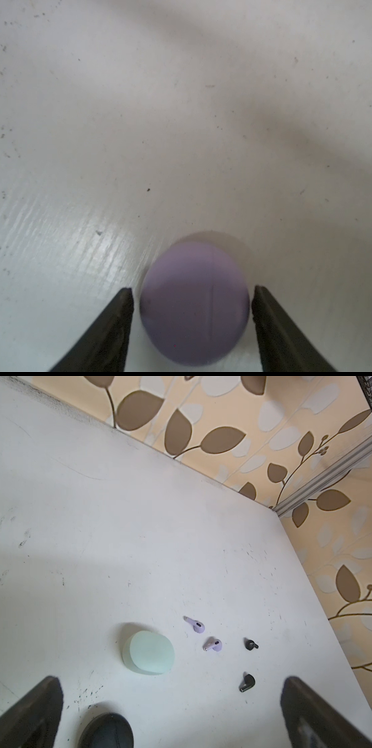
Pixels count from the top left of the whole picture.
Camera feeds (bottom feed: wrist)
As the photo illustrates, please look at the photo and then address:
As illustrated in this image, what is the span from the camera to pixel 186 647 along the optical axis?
0.31 m

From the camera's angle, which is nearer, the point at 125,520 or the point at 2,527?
the point at 2,527

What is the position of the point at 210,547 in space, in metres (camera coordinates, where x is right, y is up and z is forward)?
(0.050, 0.029, 0.468)

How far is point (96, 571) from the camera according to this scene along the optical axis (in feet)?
0.90

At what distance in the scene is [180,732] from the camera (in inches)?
10.03

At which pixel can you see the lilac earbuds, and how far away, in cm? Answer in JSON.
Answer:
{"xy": [194, 624], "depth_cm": 32.9}

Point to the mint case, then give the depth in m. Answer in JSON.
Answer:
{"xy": [149, 651], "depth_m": 0.248}

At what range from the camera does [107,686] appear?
0.23 meters

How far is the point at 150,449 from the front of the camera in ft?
1.61

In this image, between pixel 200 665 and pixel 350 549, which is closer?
pixel 200 665

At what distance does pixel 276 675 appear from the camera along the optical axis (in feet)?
1.37

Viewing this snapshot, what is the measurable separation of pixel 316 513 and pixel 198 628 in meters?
0.72

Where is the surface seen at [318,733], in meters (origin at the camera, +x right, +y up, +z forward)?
(0.042, -0.051, 0.074)

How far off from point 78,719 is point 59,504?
229 mm

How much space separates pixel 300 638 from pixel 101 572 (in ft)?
1.58

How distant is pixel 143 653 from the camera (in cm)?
24.3

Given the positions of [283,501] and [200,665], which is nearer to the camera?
[200,665]

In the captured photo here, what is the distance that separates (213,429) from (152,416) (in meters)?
0.15

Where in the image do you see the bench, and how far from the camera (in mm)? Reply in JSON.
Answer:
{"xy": [26, 500], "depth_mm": 255}

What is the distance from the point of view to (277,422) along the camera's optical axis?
572 mm
